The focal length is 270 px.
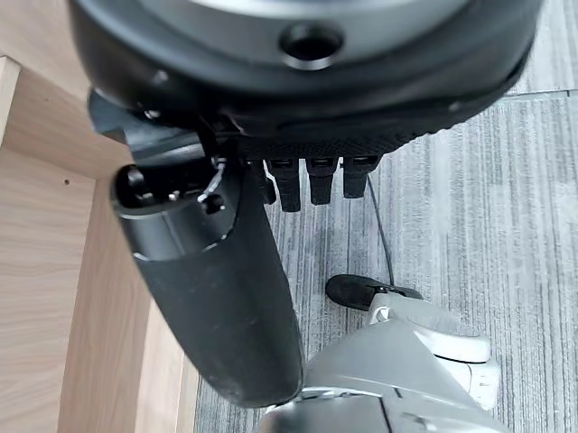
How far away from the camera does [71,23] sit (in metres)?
0.04

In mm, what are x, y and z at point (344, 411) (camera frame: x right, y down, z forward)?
(27, 88, 129)

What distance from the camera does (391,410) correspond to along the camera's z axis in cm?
12.8

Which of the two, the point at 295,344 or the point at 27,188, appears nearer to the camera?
the point at 295,344

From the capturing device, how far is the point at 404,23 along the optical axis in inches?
1.65

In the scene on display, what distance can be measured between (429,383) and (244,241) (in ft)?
0.50

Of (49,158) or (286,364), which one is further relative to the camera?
(49,158)

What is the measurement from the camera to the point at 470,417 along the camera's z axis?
12.6 centimetres

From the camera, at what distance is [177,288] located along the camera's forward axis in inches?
2.58

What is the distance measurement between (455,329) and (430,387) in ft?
0.50

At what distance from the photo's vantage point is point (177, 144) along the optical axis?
5.6cm

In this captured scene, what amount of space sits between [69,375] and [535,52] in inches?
48.87

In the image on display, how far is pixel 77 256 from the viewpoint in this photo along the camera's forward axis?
61.0 centimetres

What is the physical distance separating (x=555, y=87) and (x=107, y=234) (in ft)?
3.36

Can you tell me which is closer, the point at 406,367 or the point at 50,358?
the point at 406,367

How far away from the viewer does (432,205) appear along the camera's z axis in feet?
1.89

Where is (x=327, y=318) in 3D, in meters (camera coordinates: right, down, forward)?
(0.086, 0.203, 0.592)
